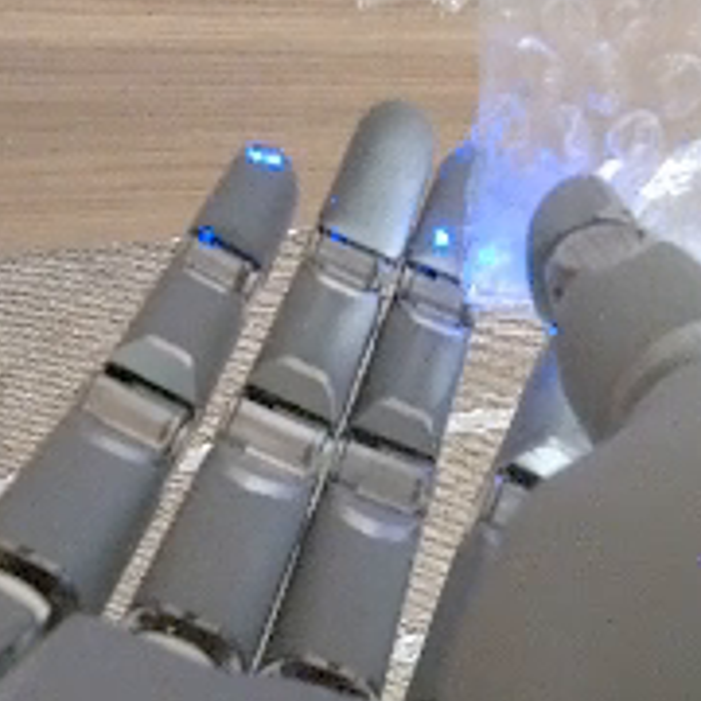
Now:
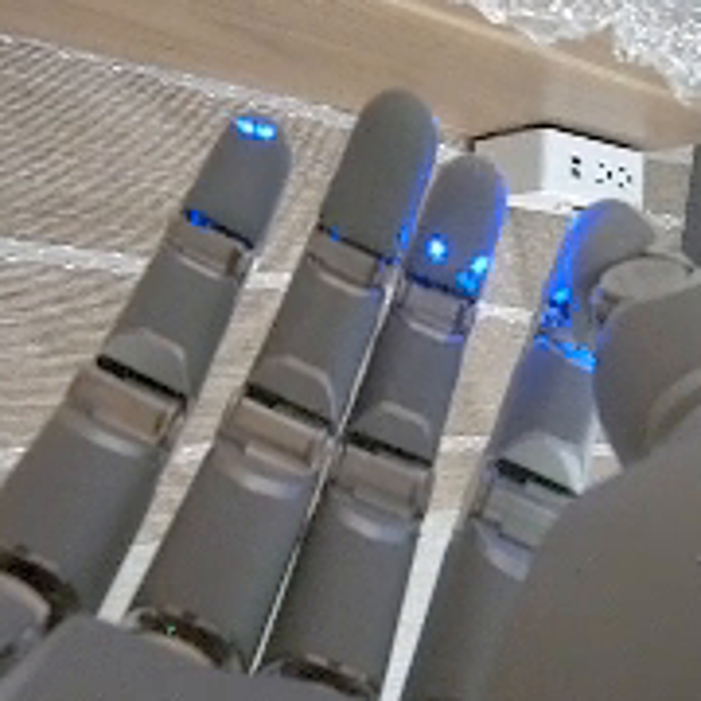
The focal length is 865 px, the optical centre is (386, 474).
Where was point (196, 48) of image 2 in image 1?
hidden
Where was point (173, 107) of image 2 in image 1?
hidden
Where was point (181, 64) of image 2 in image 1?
hidden
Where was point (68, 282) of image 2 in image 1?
hidden
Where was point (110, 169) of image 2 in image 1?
hidden
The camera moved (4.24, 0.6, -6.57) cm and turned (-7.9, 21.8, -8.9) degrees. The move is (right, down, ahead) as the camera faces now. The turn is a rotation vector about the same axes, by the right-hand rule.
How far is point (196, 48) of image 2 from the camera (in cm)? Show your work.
In image 1: hidden, so can't triangulate
Estimated depth ≈ 46.9 cm
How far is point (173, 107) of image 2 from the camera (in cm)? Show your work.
In image 1: hidden, so can't triangulate
Estimated depth ≈ 52.2 cm
